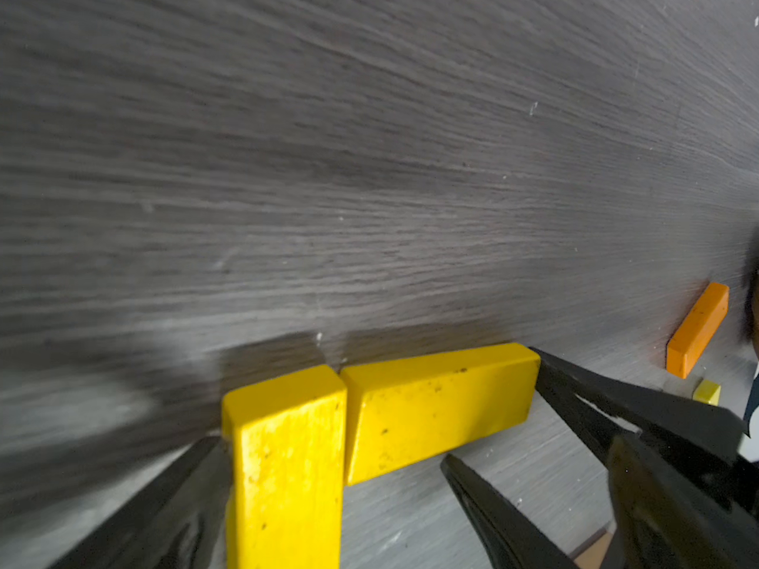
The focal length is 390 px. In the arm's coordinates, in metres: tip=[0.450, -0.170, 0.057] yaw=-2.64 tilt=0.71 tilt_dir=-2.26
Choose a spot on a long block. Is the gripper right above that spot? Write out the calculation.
Long block: at (286, 496)
Where the gripper would land: (358, 411)
Error right in the picture ≈ -0.023 m
Error up in the picture ≈ -0.011 m
Picture right, in the arm's axes = (cos(yaw), sin(yaw)) = (cos(-2.64), sin(-2.64)) = (-0.877, -0.481)
Picture up, in the arm's axes = (-sin(yaw), cos(yaw)) = (0.481, -0.877)
Move = error right × picture right + error up × picture up = -0.023 × (-0.877, -0.481) + (-0.011) × (0.481, -0.877) = (0.015, 0.021) m
Target = tip + move = (0.450, -0.170) + (0.015, 0.021) = (0.465, -0.149) m
Distance to move = √(0.015² + 0.021²) = 0.026 m
Lined up (within 0.02 m)? 0.026 ≥ 0.02, so no
